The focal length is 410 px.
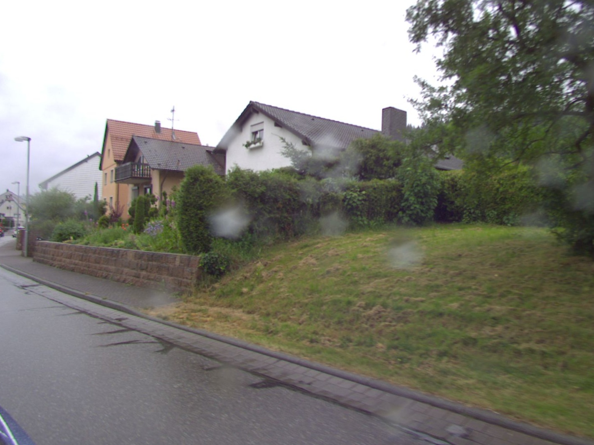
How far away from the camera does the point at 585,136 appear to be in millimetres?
7164

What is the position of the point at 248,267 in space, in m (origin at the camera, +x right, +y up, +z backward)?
(-1.06, -0.99, -9.36)

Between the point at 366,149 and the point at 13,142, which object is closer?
the point at 366,149

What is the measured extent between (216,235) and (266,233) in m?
1.30

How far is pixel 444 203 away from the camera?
1641 cm

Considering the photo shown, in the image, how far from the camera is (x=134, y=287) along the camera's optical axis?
11.1 m

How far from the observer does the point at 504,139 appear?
20.2 ft

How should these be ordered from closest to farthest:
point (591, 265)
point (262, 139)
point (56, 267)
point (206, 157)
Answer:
point (591, 265)
point (56, 267)
point (262, 139)
point (206, 157)

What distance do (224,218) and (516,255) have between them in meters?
6.21

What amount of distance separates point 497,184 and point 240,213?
8.81 meters

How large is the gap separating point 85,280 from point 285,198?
673 centimetres

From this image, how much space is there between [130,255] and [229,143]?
14652 mm

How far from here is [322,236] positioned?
11.2m

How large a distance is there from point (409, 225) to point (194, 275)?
741 cm

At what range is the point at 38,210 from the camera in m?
34.7

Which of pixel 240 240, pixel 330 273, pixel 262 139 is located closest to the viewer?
pixel 330 273

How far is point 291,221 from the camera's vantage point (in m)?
10.9

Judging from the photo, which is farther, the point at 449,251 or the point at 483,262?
the point at 449,251

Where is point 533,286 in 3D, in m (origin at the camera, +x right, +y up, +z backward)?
(3.27, -0.86, -5.49)

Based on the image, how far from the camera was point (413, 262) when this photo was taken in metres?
7.40

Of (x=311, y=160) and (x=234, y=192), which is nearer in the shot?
(x=234, y=192)

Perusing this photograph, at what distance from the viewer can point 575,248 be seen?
250 inches

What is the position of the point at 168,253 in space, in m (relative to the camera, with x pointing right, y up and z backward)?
(-3.34, -0.78, -11.23)
